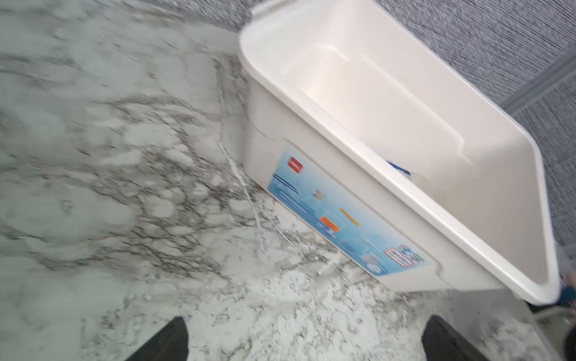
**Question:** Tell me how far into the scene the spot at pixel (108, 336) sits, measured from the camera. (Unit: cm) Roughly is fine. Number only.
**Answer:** 22

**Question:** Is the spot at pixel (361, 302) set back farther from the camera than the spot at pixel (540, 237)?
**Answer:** yes

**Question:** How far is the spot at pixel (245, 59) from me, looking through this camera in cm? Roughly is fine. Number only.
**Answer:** 18

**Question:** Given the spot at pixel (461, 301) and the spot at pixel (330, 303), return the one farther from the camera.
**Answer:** spot at pixel (461, 301)

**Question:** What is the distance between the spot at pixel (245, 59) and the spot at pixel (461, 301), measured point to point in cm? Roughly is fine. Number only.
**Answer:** 43

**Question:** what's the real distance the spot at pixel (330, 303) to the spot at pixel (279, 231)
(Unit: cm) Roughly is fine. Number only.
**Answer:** 10

